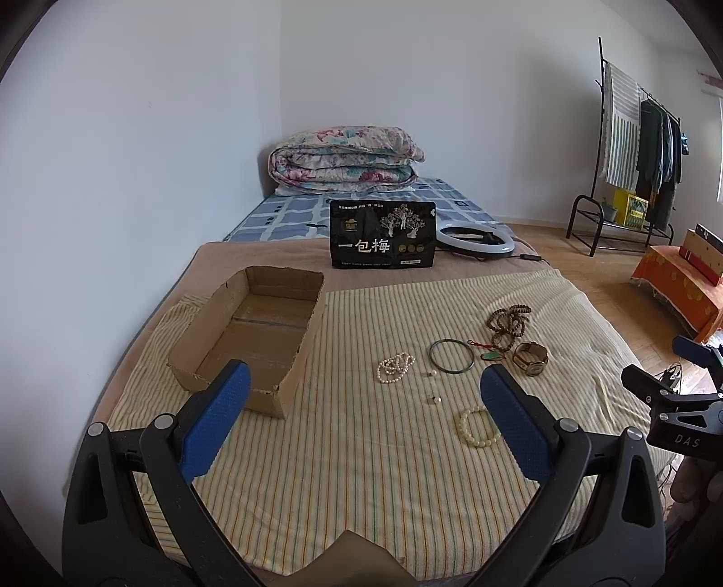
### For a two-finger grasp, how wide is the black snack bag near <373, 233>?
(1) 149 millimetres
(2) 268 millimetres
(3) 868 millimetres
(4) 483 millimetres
1

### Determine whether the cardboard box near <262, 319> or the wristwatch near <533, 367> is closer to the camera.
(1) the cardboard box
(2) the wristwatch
2

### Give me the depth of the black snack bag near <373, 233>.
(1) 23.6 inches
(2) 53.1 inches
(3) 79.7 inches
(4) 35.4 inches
1

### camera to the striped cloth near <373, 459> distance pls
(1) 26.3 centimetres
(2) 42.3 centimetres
1

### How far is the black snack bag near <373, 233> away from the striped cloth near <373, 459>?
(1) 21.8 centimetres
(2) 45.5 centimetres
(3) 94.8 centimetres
2

